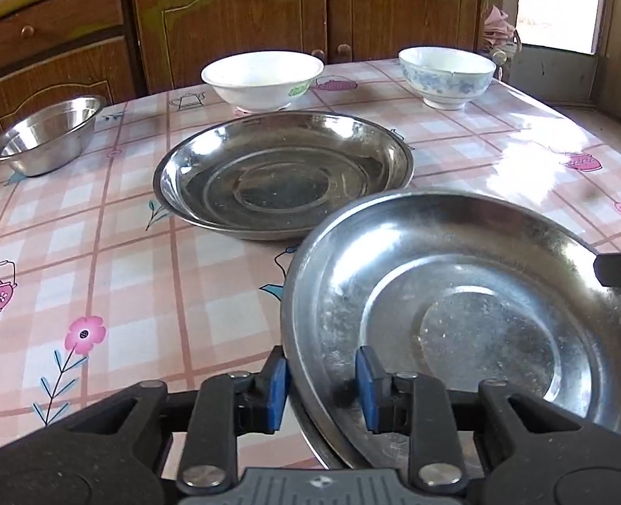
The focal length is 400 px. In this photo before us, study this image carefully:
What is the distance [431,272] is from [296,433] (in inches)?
4.39

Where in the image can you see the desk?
(57, 242)

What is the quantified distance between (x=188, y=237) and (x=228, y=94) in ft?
0.725

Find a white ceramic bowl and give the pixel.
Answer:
[261,78]

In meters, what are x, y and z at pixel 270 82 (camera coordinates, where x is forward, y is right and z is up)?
(0.519, -0.057, 0.235)

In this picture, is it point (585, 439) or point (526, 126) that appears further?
point (526, 126)

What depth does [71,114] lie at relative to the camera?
0.447 m

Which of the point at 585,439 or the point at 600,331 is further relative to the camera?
the point at 600,331

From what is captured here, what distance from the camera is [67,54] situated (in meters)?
0.609

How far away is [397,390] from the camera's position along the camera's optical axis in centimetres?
10.1

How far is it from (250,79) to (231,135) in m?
0.178

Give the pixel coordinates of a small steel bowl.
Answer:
(47,135)

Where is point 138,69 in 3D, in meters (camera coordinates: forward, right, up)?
(0.690, -0.344, 0.366)

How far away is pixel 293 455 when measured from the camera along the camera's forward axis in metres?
0.169

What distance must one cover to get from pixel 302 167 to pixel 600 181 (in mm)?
317

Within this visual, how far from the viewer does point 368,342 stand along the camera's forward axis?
0.181 m

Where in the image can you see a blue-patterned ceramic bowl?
(447, 76)

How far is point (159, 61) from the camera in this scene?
67.9 centimetres

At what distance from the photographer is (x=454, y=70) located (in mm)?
499

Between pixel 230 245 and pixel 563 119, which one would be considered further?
pixel 563 119

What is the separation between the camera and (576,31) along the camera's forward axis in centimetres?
155.8
